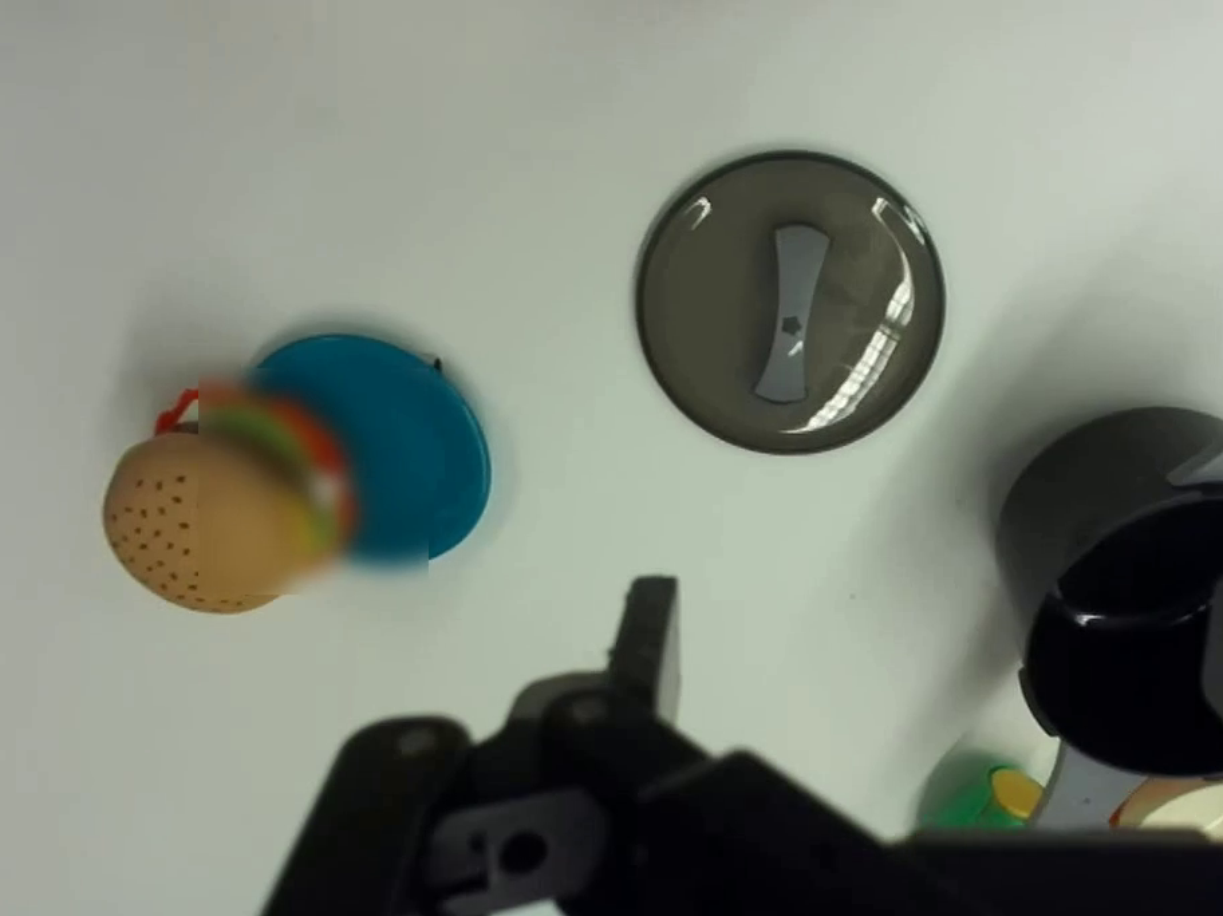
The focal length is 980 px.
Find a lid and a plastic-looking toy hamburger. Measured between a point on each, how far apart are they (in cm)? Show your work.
Lid: pixel (789, 272), depth ≈ 35.3 cm
Plastic-looking toy hamburger: pixel (229, 513), depth ≈ 32.6 cm
Difference across the image ≈ 20.6 cm
Depth difference = 35.3 - 32.6 = 2.7 cm
Distance = sqrt(difference across the image^2 + depth difference^2) = sqrt(20.6^2 + 2.7^2) = 20.8 cm
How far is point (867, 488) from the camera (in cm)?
40.0
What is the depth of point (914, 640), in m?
0.432
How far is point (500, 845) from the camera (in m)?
0.113
